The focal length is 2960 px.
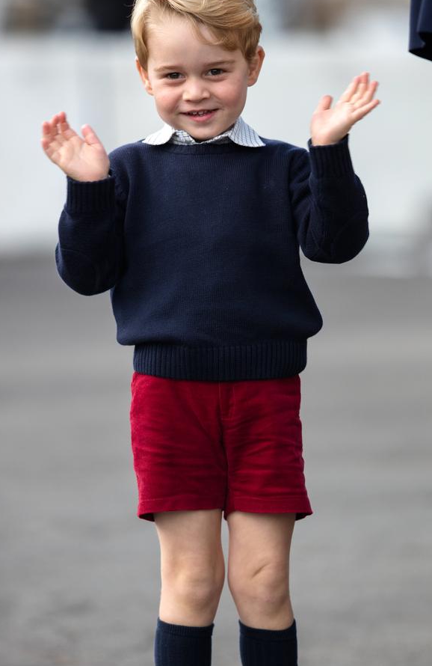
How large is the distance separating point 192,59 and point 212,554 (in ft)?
3.27

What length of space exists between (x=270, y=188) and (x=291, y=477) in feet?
1.86

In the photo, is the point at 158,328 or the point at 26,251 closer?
the point at 158,328

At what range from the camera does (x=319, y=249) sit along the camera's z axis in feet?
18.4

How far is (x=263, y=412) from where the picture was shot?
580 cm

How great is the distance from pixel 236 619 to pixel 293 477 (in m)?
2.47

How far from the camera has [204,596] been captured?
19.4ft

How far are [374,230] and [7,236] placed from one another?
3872mm

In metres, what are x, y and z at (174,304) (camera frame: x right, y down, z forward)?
(-0.08, -0.06, 5.76)

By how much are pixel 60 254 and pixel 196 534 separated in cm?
62

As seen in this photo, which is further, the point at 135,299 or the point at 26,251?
the point at 26,251

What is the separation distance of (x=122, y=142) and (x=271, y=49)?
3612 mm

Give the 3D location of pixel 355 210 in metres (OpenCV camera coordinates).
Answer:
(0.26, -0.23, 5.56)

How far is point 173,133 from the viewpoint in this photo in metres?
5.87

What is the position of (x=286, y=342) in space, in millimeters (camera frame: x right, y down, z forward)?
(139, 18, 5816)

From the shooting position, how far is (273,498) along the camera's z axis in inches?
228

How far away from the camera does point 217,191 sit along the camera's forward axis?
5754 mm

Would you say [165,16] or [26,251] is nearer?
[165,16]

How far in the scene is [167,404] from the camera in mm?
5824

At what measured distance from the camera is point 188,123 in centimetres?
579

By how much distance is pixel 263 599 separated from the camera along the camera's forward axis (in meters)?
5.87
